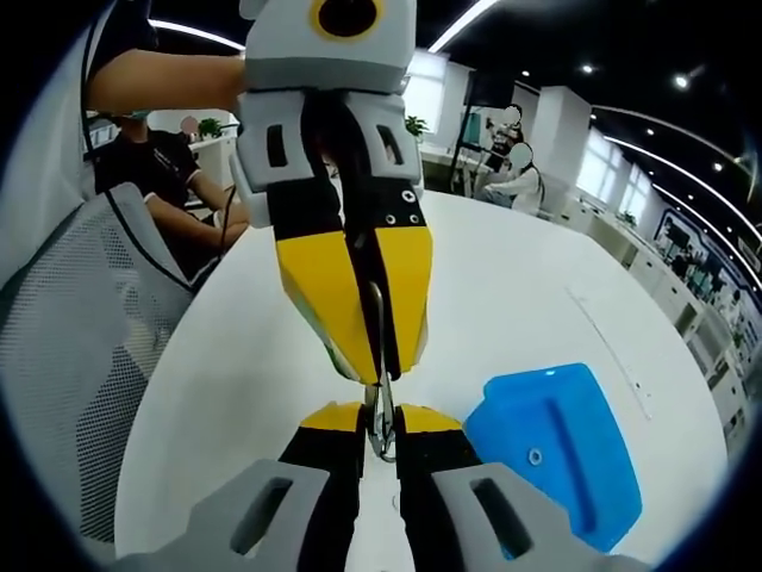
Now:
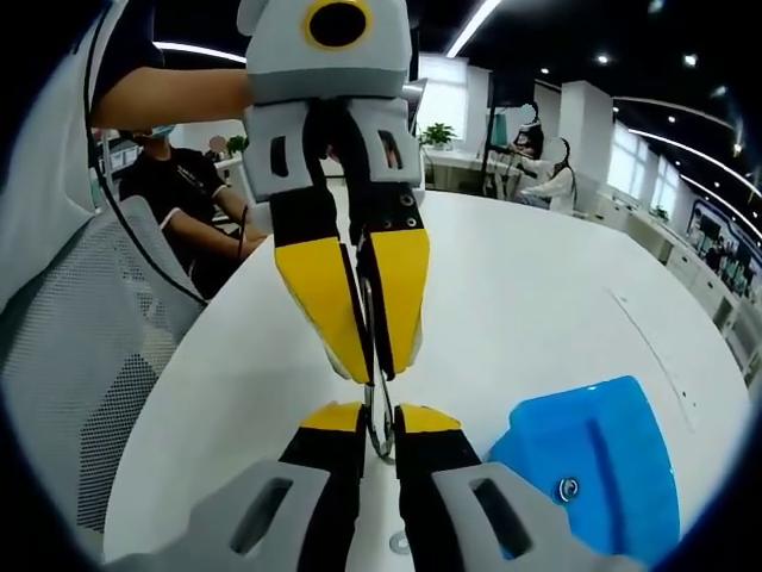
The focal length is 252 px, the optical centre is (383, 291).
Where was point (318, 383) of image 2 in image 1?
[313, 368]
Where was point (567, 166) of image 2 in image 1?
[532, 166]
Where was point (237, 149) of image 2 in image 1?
[208, 132]
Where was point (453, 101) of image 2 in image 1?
[428, 96]
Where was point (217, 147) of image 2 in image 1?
[188, 128]
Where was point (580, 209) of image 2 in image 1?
[546, 209]
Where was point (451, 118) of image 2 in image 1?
[425, 112]
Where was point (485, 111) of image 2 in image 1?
[460, 108]
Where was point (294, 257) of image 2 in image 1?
moved
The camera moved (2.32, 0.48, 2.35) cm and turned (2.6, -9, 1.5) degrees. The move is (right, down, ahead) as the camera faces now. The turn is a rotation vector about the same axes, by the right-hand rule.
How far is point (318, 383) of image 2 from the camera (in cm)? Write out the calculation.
Match in image 1: (313, 368)
Lens distortion: small
Corrected for the turn = (313, 368) rotated by (-2.6, 9, -1.5) degrees = (356, 379)
Shift in x = 356 - 318 = 38 px
Pixels from centre = 356 - 383 = -27 px
Depth = (focal length * move right - pixels from centre * move ahead) / shift = (252 * 2.32 - (-27) * 2.35) / 38 = (584.64 - (-63.45)) / 38 = 648.09 / 38 = 17.1 cm
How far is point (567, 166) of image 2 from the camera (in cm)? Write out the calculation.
Match in image 1: (532, 166)
Lens distortion: too large to triangulate
Depth: about 144.2 cm
